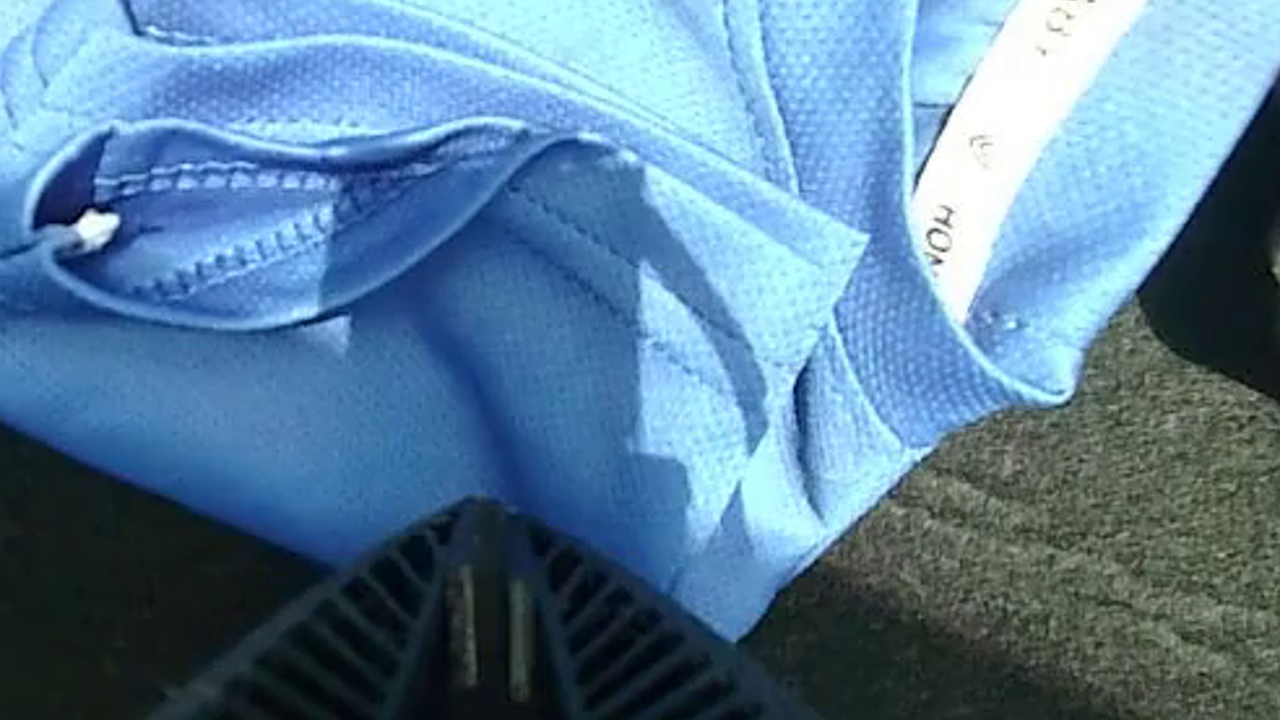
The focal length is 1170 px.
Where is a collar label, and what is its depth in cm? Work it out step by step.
Position in the image: (1028, 68)
Endpoints: (979, 62), (1069, 114)
Apparent size = √((1069 − 979)² + (114 − 62)²) = 104 px
True size ≈ 1.3 cm
Distance from the camera = focal length × true size / apparent size = 1170 × 1.3 / 104 = 14.6 cm
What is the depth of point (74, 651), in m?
0.205
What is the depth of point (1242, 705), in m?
0.203
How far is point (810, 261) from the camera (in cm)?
14.3
